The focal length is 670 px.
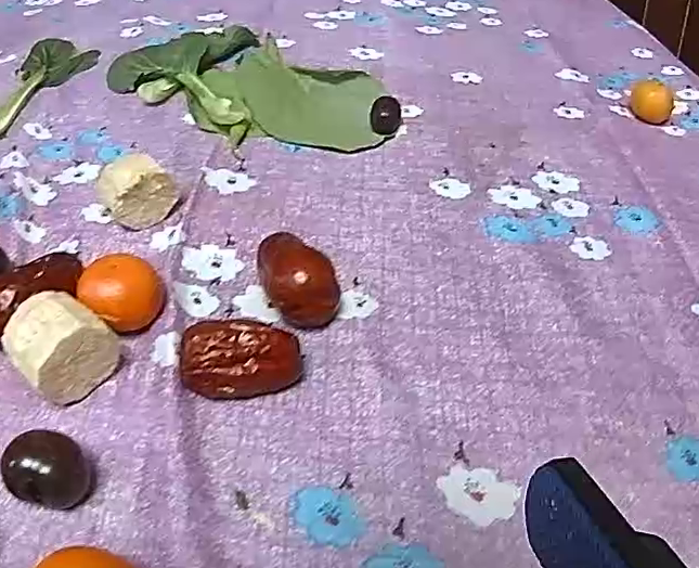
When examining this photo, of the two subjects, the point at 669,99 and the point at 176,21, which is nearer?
the point at 669,99

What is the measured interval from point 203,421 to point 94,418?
0.039 meters

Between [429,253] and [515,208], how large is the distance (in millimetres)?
65

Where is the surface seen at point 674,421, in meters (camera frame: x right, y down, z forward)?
(0.129, 0.053, 0.235)

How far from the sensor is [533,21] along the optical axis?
58.5cm

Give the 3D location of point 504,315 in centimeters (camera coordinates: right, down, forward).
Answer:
(6.6, 1.4, 27.6)

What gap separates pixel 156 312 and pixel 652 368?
0.668 feet

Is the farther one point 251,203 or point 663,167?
point 663,167

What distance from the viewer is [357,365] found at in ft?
0.808

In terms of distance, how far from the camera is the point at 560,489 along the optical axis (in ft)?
0.337

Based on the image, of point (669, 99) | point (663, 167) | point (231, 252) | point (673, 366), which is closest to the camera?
point (673, 366)

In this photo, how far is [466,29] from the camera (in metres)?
0.552

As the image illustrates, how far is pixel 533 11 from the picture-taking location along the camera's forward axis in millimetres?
603

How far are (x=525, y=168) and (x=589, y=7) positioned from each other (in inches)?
14.59

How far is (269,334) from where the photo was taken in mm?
230

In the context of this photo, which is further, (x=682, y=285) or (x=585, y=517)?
(x=682, y=285)

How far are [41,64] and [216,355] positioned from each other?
1.105 ft

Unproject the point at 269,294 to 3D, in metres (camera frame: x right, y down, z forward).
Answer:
(-0.031, 0.004, 0.257)

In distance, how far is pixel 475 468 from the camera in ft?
0.713

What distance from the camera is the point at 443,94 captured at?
1.450ft

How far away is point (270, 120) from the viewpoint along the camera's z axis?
1.262 feet

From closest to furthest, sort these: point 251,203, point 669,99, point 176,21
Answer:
point 251,203, point 669,99, point 176,21

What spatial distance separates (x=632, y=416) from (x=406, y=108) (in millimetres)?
256
